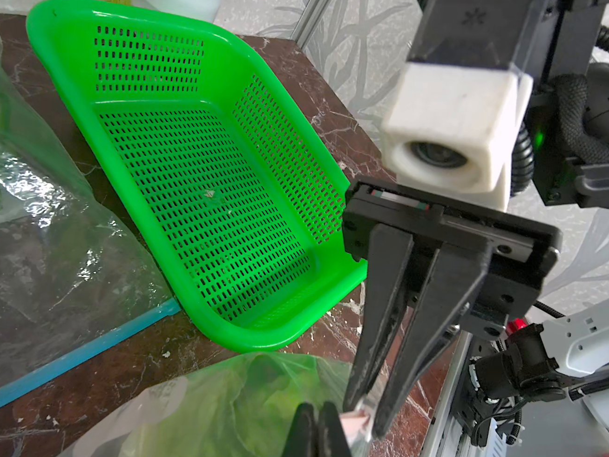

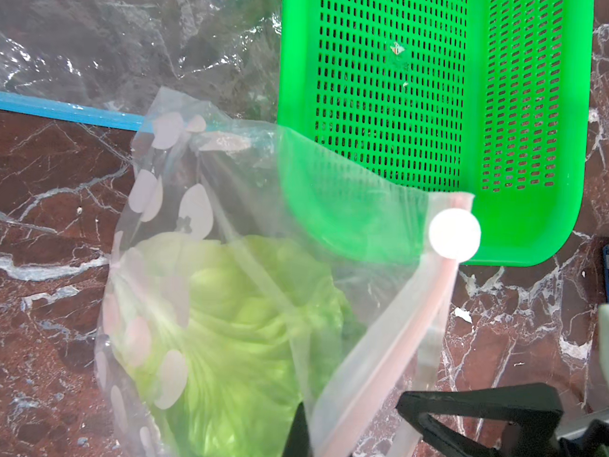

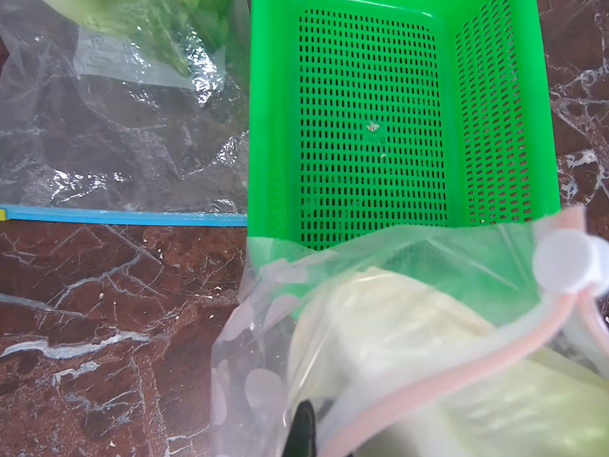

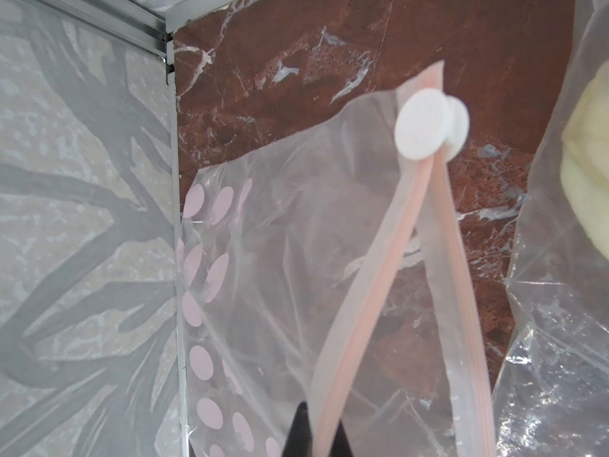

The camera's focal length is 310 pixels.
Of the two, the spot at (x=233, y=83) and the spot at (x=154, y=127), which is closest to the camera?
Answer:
That's the spot at (x=233, y=83).
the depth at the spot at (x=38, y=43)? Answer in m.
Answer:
0.292 metres.
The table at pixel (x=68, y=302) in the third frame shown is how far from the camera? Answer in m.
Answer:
0.289 metres.
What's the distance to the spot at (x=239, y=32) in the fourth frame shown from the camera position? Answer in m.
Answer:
I'd estimate 0.269 metres.
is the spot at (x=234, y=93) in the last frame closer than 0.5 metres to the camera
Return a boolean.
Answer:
True
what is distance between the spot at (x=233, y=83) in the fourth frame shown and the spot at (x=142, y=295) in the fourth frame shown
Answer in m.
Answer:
0.245 metres
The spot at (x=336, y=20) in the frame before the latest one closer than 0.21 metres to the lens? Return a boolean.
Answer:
False
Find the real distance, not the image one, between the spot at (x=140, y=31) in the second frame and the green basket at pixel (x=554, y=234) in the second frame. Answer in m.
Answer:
Looks like 0.373 metres.
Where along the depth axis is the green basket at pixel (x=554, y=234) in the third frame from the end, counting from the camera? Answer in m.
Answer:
The depth is 0.255 metres.
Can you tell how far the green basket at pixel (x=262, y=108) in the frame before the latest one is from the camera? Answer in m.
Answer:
Around 0.239 metres.
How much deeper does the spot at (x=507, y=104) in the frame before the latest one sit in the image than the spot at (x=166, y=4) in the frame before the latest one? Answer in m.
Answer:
The spot at (x=507, y=104) in the frame before the latest one sits 0.050 metres further back.
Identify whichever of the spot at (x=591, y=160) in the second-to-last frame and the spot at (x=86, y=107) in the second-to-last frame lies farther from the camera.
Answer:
The spot at (x=591, y=160) in the second-to-last frame.
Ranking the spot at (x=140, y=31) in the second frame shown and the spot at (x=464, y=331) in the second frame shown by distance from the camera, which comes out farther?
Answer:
It's the spot at (x=464, y=331) in the second frame shown.
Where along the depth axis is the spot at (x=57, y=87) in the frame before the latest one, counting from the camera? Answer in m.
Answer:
It's roughly 0.317 metres from the lens.
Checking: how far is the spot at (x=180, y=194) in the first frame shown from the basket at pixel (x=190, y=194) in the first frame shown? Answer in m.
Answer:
0.012 metres
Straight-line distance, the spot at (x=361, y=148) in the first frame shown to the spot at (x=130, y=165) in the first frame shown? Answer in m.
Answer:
~0.479 metres
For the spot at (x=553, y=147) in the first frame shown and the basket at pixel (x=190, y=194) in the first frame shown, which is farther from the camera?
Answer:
That would be the basket at pixel (x=190, y=194) in the first frame shown.
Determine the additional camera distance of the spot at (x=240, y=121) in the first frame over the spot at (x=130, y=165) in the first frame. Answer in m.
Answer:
Around 0.117 metres, I think.
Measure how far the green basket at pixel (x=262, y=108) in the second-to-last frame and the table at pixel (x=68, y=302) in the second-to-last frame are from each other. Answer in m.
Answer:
~0.236 metres
